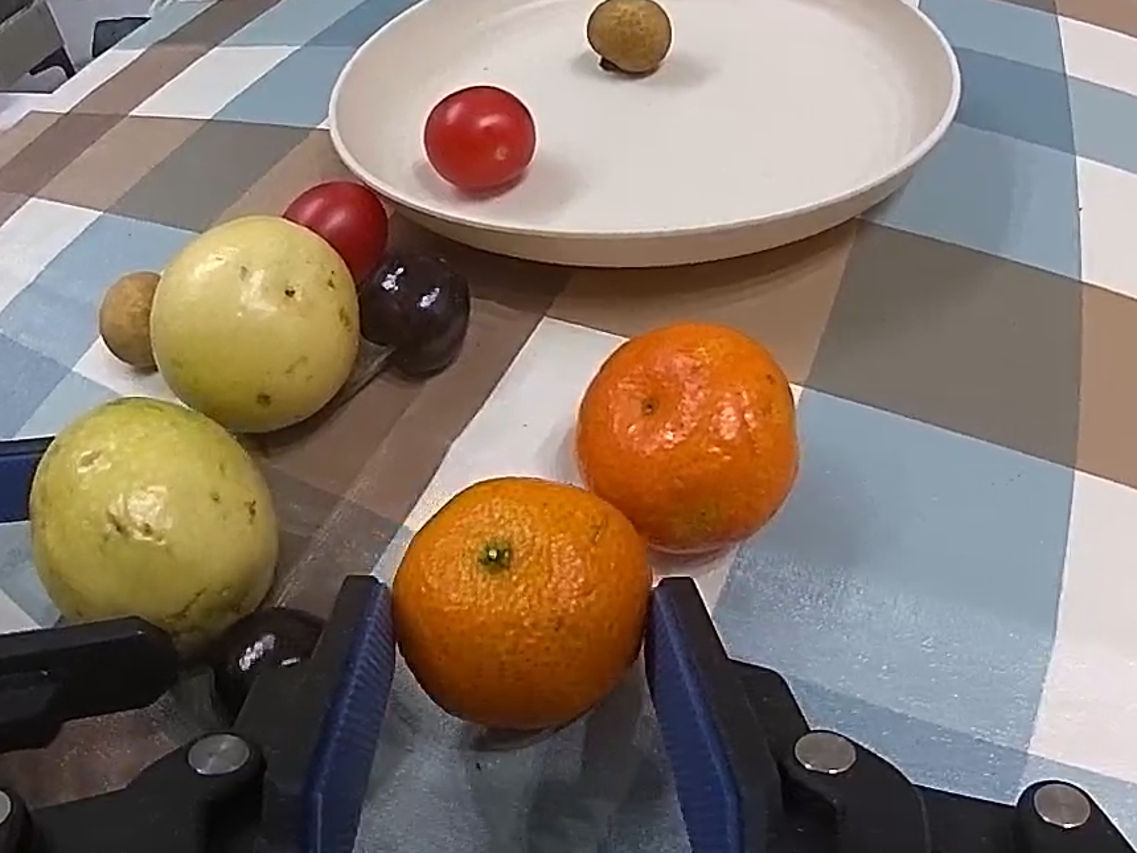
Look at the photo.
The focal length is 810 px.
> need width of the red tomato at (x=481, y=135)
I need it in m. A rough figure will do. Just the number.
0.03
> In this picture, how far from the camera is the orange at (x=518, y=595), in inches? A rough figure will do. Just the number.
5
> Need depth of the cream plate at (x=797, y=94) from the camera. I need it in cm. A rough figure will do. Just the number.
26
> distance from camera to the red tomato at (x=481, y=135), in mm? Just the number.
233
